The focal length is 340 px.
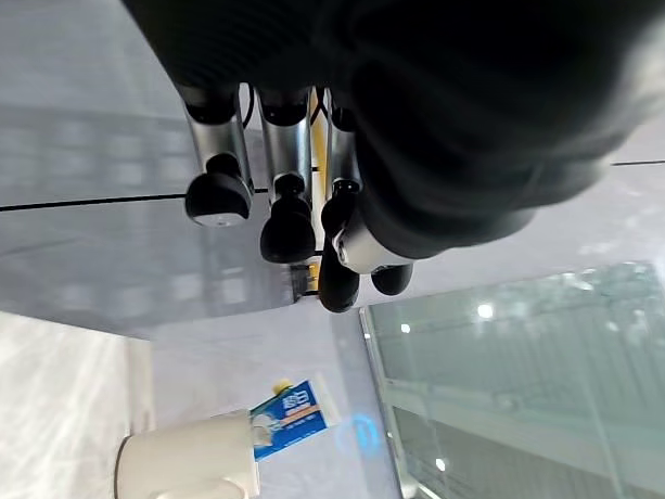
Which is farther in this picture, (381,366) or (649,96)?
(381,366)

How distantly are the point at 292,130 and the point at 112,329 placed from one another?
1.407 feet

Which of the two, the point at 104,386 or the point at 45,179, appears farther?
the point at 45,179

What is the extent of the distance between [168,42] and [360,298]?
0.488m

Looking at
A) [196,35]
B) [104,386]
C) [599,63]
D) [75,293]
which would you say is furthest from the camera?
[75,293]

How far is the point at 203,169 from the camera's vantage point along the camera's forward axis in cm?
13.8

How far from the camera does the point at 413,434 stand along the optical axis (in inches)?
19.03

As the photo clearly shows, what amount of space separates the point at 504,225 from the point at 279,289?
46.5 centimetres

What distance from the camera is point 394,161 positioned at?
62mm

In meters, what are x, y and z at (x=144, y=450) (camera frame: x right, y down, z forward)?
(-0.168, 0.180, 0.299)

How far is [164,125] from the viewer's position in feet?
1.822

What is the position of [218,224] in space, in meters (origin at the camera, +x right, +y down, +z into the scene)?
(-0.044, -0.010, 0.134)

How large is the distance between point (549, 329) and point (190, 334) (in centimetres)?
61.6

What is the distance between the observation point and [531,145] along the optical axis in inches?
1.88

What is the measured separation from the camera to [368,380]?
1.634 feet

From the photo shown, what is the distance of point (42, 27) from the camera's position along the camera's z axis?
54.8cm

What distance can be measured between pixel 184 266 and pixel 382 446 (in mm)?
383

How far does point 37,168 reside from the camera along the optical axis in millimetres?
487

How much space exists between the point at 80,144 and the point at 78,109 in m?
0.060

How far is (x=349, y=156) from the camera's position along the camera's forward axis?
0.440ft

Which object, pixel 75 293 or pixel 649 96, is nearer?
pixel 649 96

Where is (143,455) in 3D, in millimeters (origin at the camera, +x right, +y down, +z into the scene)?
(-167, 182, 296)

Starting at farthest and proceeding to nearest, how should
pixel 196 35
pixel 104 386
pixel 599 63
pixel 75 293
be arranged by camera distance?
pixel 75 293
pixel 104 386
pixel 196 35
pixel 599 63
